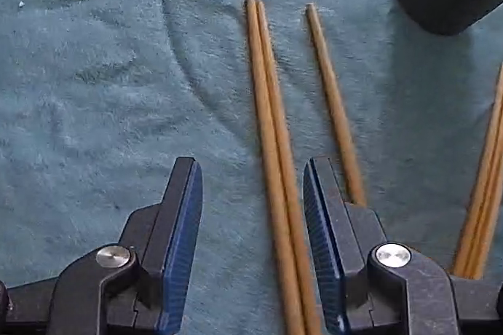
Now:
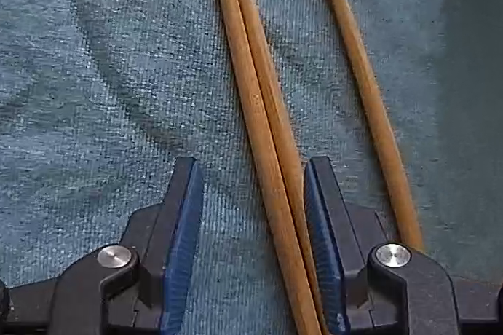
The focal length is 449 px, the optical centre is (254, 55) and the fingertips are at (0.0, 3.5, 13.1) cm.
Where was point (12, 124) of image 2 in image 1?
[122, 77]
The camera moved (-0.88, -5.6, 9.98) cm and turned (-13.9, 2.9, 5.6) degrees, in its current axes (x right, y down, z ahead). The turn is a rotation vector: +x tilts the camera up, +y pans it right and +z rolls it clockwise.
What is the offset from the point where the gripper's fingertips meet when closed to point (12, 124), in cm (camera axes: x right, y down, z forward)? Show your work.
Match in image 1: (122, 77)
Lens distortion: large, but it has little effect on this depth
Without the rotation = (122, 77) rotated by (13.9, -2.9, -5.6) degrees = (92, -19)
Shift in y = -19 - 124 = -143 px
Pixels from centre = -19 - 55 = -74 px
Depth = (focal length * move down - pixels from centre * move ahead) / shift = (449 * (-5.6) - (-74) * 9.98) / (-143) = (-2514.4 - (-738.52)) / (-143) = -1775.88 / (-143) = 12.4 cm
Right of the camera ≈ -7.6 cm
Down from the camera ≈ 2.1 cm
From the fingertips = (right, down, depth) - fingertips = (-7.6, 2.1, 12.4) - (0.0, 3.5, 13.1) = (-7.6, -1.4, -0.7) cm
Between the fingers? no
